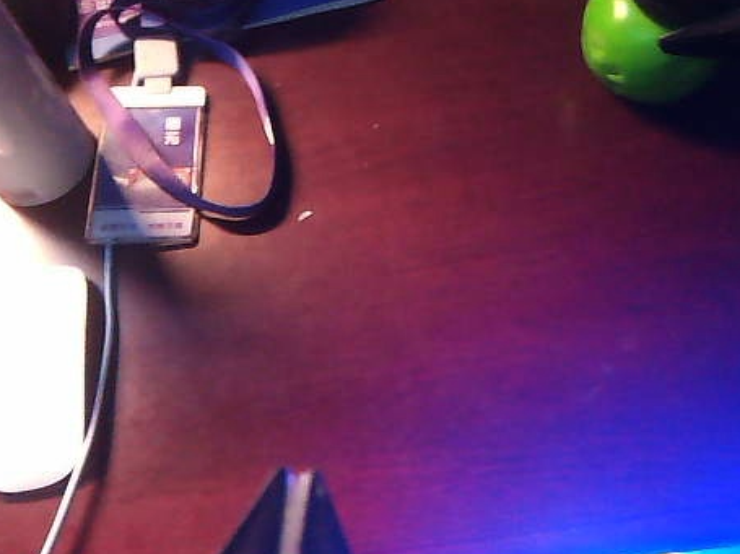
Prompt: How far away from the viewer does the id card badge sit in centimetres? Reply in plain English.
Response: I'd say 42.0 cm.

